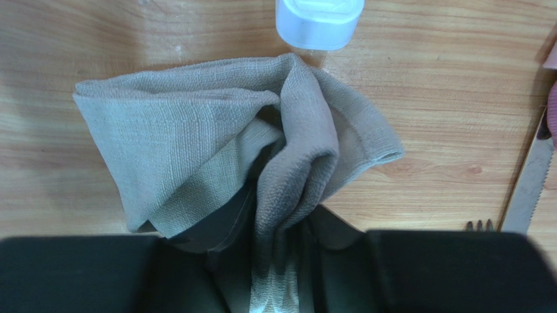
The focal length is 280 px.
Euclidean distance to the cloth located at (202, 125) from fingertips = 0.06 metres
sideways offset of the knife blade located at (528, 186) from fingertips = Right 0.16 metres
